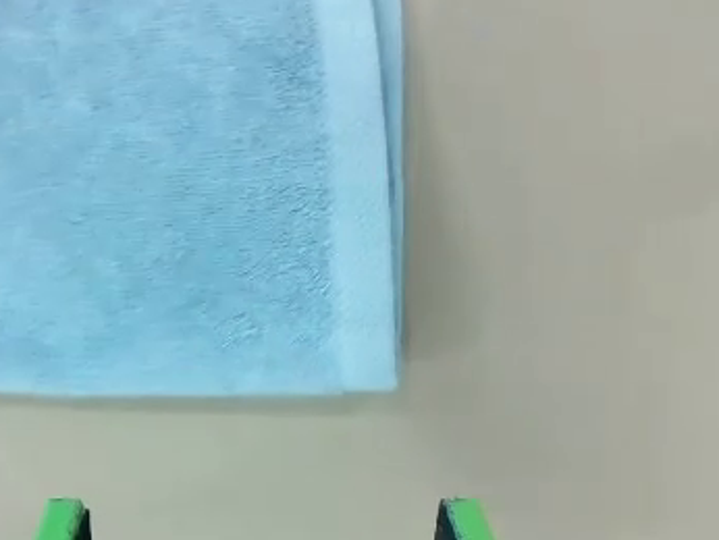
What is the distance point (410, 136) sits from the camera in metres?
0.244

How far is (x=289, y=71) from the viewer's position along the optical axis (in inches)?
9.44

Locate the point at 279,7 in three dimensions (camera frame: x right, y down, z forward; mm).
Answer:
(-24, -86, 236)

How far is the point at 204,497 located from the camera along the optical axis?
10.57 inches

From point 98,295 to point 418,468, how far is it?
0.425 ft

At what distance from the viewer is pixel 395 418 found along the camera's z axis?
0.853 feet

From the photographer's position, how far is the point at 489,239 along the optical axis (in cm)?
24.8

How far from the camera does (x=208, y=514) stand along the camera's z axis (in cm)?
26.9

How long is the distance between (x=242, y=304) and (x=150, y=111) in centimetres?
7.3

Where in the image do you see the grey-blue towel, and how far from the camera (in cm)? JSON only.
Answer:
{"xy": [21, 160], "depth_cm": 24.8}

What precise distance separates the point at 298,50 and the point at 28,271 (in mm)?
124

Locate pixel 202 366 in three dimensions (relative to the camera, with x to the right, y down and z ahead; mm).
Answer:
(-54, 33, 256)

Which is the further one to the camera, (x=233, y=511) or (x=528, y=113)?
(x=233, y=511)

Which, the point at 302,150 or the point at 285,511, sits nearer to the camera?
the point at 302,150

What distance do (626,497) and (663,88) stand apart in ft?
0.476

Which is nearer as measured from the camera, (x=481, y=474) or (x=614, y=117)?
(x=614, y=117)

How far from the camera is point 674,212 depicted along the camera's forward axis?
0.243m

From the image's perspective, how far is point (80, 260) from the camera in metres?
0.253
